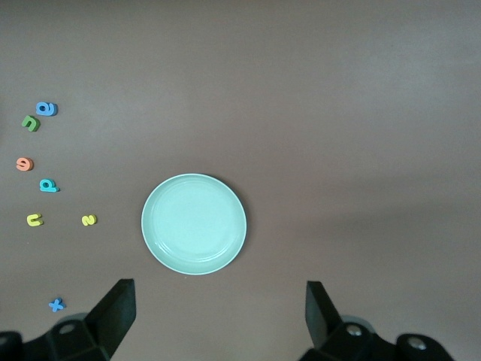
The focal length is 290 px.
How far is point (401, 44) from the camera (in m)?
0.51
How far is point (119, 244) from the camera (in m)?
0.58
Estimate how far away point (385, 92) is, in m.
0.53
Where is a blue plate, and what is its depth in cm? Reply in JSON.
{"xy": [194, 223], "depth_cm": 56.9}
